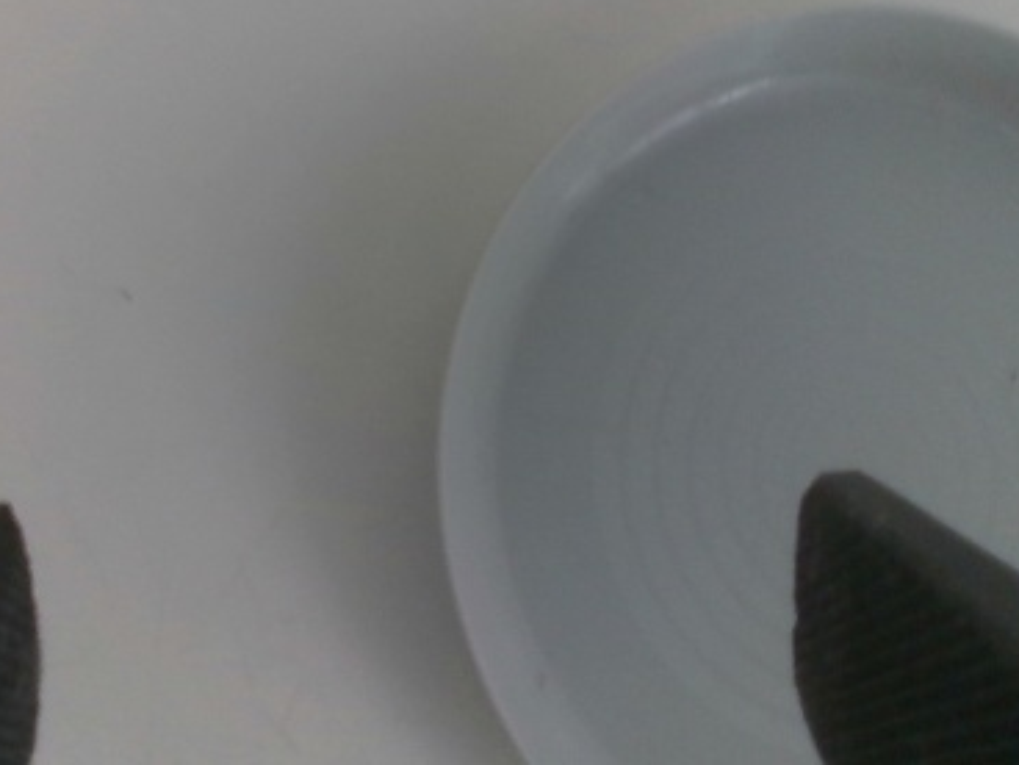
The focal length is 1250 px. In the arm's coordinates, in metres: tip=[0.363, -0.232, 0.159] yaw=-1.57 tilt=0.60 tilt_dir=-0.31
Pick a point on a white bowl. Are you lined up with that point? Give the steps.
White bowl: at (868, 256)
Where the gripper would land if lowered vertically: (282, 563)
Gap right in the picture: about 0.119 m
Gap up in the picture: about 0.058 m
Picture right, in the arm's axes = (cos(yaw), sin(yaw)) = (cos(-1.57), sin(-1.57)) = (0.001, -1.000)
Picture up, in the arm's axes = (-sin(yaw), cos(yaw)) = (1.000, 0.001)
Move = gap right * picture right + gap up * picture up = 0.119 * (0.001, -1.000) + 0.058 * (1.000, 0.001) = (0.058, -0.119) m
Goal = tip + move = (0.363, -0.232) + (0.058, -0.119) = (0.421, -0.351) m
Distance to move = sqrt(0.058^2 + (-0.119)^2) = 0.132 m
Lined up (within 0.02 m)? 0.132 >= 0.02, so no
